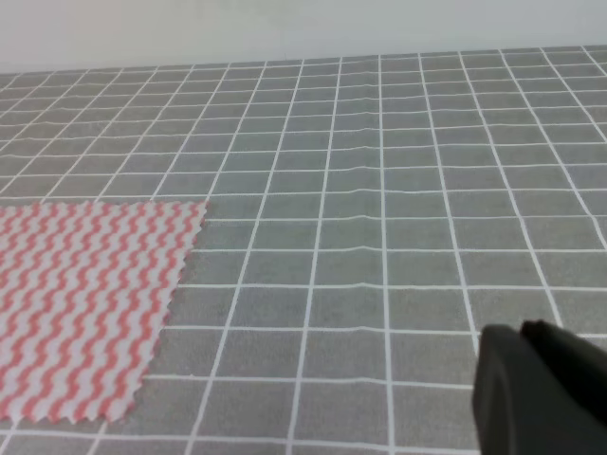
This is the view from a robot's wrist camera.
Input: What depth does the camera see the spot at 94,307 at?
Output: Around 36.6 cm.
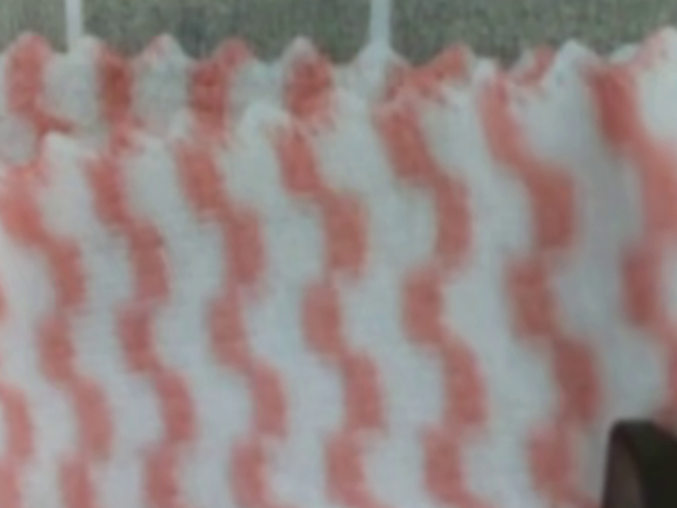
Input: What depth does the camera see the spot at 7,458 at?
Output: Around 16.4 cm.
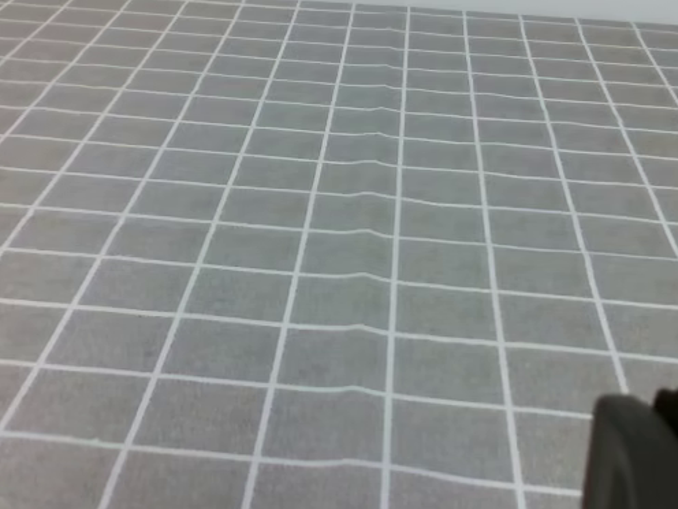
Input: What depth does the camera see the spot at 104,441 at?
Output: Around 30.1 cm.
